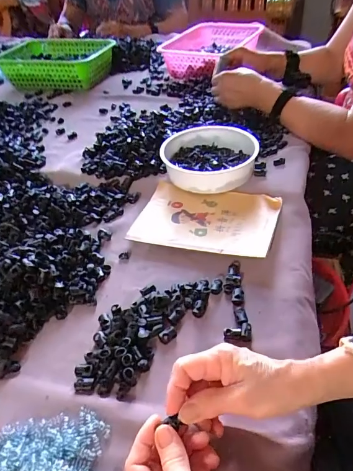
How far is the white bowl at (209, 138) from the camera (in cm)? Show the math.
Edges: (159, 154), (258, 154)
Actual size ≈ 17.2 cm
Size in pixels = 258 − 159 = 99 px
Focal length ≈ 360 px
Depth = focal length × actual size / size in pixels = 360 × 17.2 / 99 = 62.5 cm
